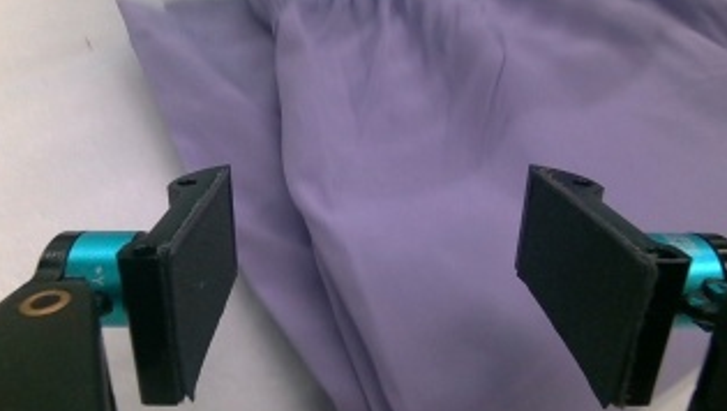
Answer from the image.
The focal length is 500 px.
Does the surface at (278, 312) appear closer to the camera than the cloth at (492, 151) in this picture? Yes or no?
Yes
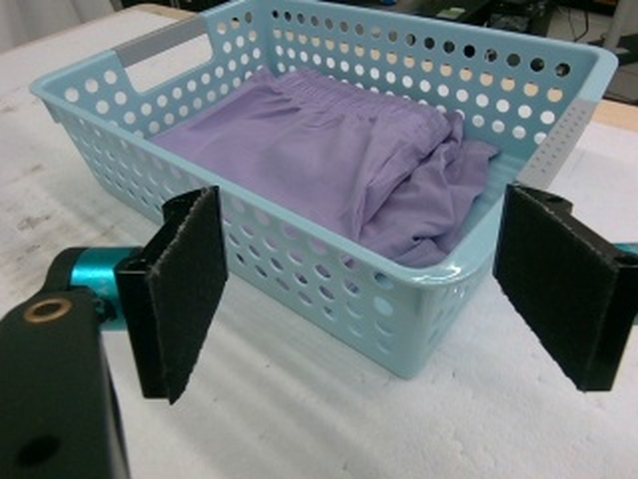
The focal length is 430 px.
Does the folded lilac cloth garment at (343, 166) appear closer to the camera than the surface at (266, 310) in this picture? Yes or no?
No
